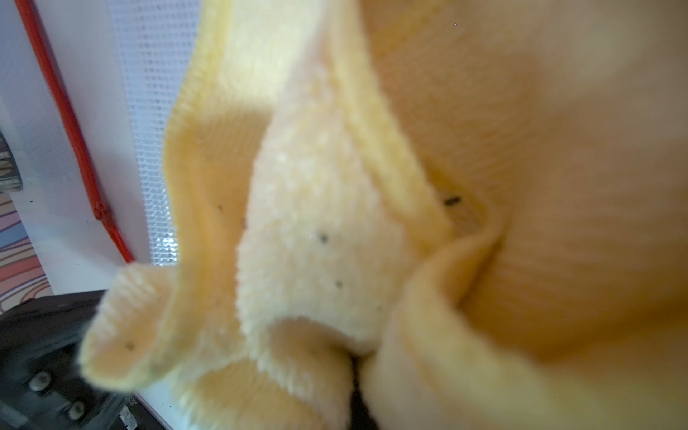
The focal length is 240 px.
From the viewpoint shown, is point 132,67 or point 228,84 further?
point 132,67

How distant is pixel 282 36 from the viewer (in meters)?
0.066

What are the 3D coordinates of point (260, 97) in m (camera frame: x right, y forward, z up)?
(-0.023, 0.074, 0.033)

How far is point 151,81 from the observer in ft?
0.370

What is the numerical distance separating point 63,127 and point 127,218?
0.283 feet

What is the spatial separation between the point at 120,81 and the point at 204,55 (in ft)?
0.287

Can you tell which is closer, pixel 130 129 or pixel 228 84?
pixel 228 84

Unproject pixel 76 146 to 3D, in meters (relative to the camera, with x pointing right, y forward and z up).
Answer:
(-0.182, 0.168, 0.044)

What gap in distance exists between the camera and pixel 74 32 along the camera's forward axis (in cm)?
13.4

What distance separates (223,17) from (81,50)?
0.435ft

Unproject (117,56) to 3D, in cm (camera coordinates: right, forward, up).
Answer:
(-11.0, 12.1, 7.4)

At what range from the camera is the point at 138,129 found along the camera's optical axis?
12.9 cm

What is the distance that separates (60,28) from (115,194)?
9.3cm

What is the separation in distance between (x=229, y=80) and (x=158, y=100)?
6.5 centimetres

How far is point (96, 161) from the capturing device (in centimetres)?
16.7

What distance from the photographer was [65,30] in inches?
5.46

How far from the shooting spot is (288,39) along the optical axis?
66 mm

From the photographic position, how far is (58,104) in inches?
6.38

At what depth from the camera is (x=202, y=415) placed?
6.4 cm

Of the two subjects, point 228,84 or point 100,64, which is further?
point 100,64

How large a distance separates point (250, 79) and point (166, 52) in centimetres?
6.0
